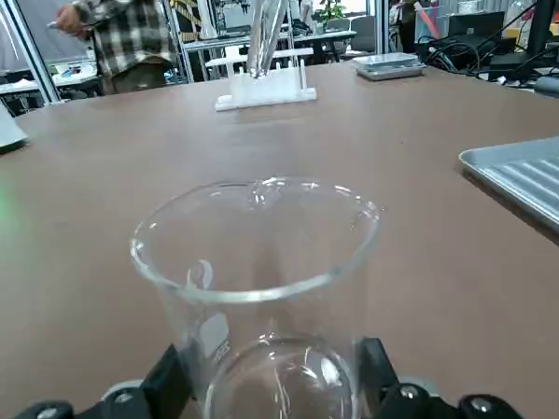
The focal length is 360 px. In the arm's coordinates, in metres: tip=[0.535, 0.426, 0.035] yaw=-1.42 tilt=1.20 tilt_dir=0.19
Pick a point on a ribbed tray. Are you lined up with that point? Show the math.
Ribbed tray: pixel (548, 175)
Going straight down, the gripper lands at: (280, 346)
Gap right in the picture ≈ 0.239 m
Gap up in the picture ≈ 0.203 m
Picture right, in the arm's axes = (cos(yaw), sin(yaw)) = (cos(-1.42), sin(-1.42)) = (0.150, -0.989)
Picture up, in the arm's axes = (-sin(yaw), cos(yaw)) = (0.989, 0.150)
Move = gap right × picture right + gap up × picture up = 0.239 × (0.150, -0.989) + 0.203 × (0.989, 0.150) = (0.237, -0.206) m
New position = tip + move = (0.535, 0.426) + (0.237, -0.206) = (0.772, 0.220) m
Length of the move = √(0.237² + (-0.206)²) = 0.314 m
Lined up (within 0.02 m)? 0.314 ≥ 0.02, so no
